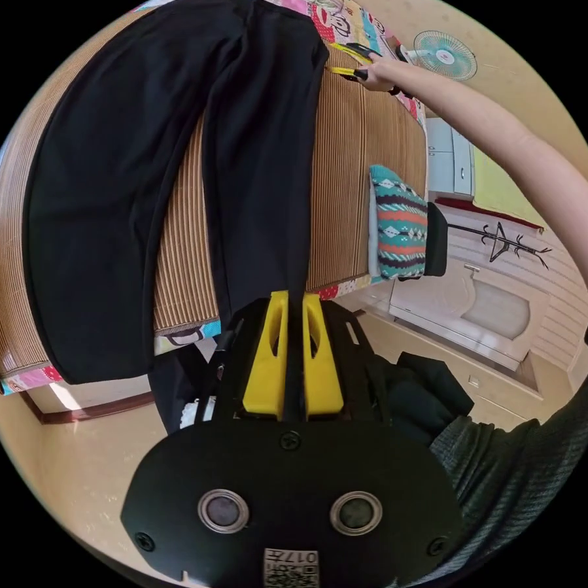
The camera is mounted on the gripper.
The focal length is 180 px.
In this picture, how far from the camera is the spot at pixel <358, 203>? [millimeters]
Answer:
457 millimeters
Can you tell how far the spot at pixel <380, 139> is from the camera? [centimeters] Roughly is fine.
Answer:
43 centimeters
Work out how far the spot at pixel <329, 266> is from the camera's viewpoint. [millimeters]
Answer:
472 millimeters
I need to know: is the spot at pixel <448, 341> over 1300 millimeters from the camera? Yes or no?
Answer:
Yes
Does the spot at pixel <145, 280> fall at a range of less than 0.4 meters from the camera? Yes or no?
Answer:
Yes
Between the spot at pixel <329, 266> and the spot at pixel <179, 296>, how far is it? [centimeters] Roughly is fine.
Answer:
36 centimeters
